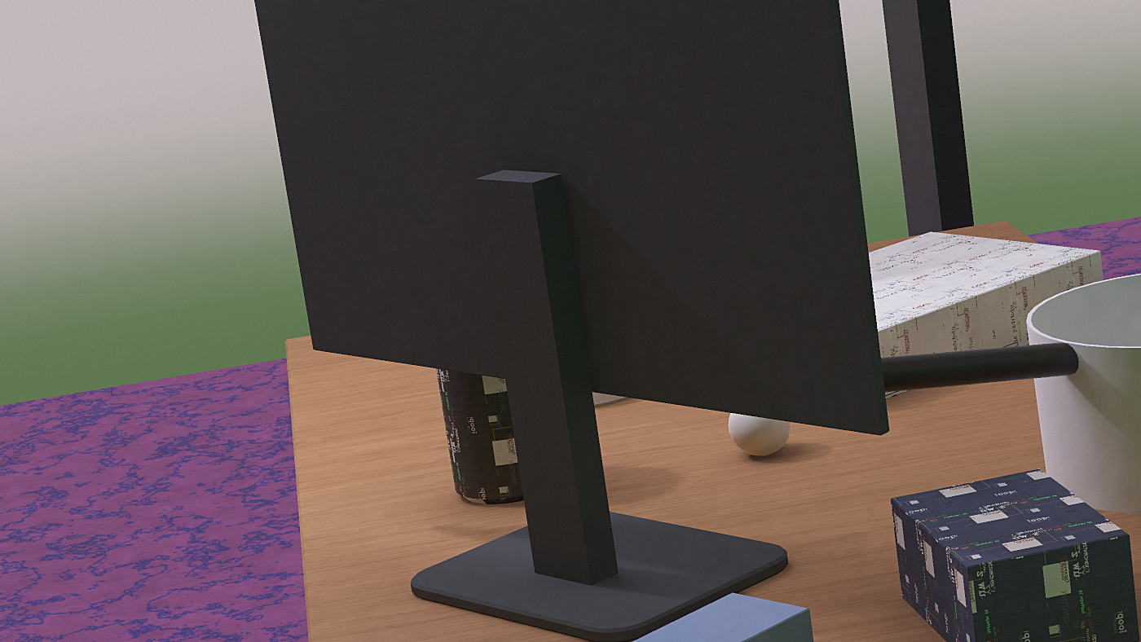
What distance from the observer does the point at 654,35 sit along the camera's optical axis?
164.9 cm

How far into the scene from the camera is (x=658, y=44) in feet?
5.41

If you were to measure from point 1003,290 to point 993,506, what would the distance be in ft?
1.90

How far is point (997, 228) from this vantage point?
104.64 inches

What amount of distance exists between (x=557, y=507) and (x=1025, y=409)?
0.45 meters

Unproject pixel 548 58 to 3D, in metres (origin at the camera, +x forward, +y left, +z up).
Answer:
(1.726, 0.014, 0.165)

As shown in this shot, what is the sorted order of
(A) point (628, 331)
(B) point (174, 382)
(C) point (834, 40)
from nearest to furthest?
(C) point (834, 40) → (A) point (628, 331) → (B) point (174, 382)

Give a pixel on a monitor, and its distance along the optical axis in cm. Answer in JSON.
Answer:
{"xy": [585, 250], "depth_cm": 174.8}

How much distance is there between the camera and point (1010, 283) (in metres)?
2.22

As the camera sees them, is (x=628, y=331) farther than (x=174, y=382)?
No

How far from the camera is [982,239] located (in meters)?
2.38

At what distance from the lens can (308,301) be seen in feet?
6.52

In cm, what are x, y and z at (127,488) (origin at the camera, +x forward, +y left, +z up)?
(559.4, 90.1, -34.1)

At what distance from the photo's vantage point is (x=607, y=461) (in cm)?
209.1

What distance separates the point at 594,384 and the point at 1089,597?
0.36 m

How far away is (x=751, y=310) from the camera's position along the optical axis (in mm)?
1652

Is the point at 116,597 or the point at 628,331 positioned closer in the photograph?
the point at 628,331

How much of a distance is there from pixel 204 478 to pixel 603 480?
3874mm
